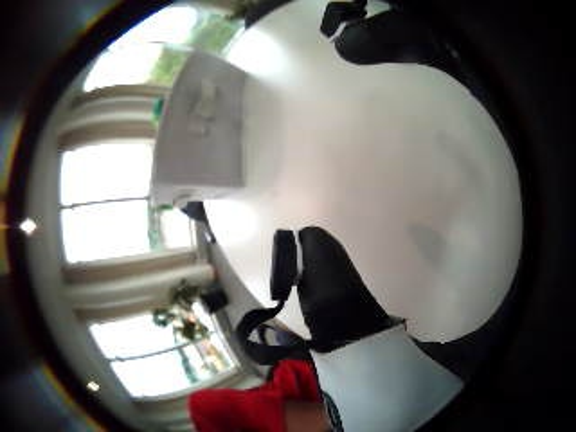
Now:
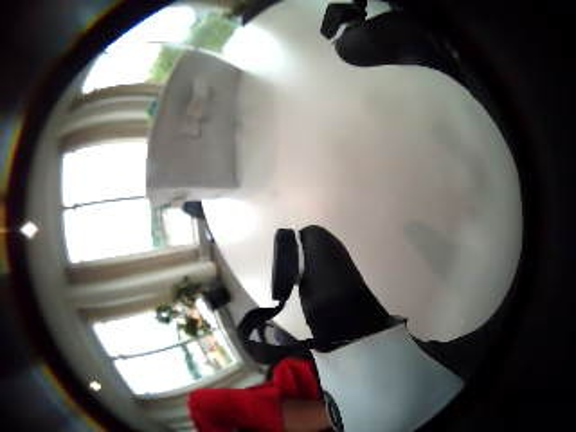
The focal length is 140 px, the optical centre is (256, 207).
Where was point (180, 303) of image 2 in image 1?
[177, 306]
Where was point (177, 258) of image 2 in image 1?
[174, 260]
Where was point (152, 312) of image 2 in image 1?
[149, 314]
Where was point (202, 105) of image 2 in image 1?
[209, 105]
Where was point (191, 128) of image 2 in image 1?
[198, 127]
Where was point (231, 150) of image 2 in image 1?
[236, 150]
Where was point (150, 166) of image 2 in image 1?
[157, 162]
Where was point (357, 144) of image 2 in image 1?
[360, 145]
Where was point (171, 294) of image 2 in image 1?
[169, 296]
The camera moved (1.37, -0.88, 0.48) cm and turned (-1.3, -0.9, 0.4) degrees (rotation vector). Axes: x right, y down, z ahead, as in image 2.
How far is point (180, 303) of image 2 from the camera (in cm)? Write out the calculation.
In image 1: (177, 306)
Lens distortion: too large to triangulate
Estimated depth ≈ 172.8 cm
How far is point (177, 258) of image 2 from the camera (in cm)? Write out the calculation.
In image 1: (174, 260)
Lens distortion: too large to triangulate
Estimated depth ≈ 220.1 cm
